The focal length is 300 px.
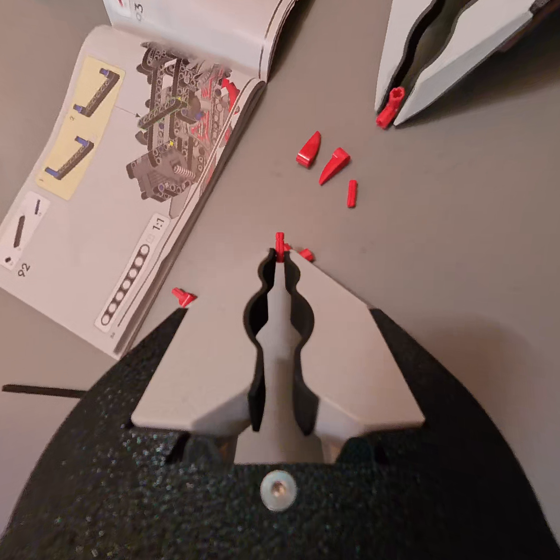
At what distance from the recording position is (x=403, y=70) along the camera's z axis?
0.160m

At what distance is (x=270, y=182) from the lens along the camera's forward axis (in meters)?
0.185

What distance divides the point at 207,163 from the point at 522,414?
0.717 ft

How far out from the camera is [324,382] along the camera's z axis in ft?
0.239

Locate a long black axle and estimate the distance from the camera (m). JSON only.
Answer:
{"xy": [43, 388], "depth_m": 0.187}

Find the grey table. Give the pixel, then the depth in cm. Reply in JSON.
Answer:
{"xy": [465, 236], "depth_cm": 16.2}

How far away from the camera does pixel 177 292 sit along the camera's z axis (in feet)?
0.591

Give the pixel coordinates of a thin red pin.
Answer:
[279, 241]

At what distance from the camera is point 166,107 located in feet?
0.638

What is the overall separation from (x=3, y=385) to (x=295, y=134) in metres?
0.243

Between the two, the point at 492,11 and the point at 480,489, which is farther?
the point at 492,11

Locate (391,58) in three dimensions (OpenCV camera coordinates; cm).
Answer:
(5.8, -11.5, 15.7)

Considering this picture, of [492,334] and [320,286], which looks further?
[492,334]

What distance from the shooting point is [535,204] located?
159 millimetres

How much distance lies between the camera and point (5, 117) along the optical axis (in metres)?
0.226

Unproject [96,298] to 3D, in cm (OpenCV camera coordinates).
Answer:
(-11.6, 1.2, 19.0)

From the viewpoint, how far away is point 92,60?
0.675 ft

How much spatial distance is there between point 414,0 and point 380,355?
167 mm

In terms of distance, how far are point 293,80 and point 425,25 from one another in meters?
0.076

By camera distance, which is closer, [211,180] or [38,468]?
[38,468]

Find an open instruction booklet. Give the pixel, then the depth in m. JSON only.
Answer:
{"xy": [124, 178], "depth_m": 0.198}
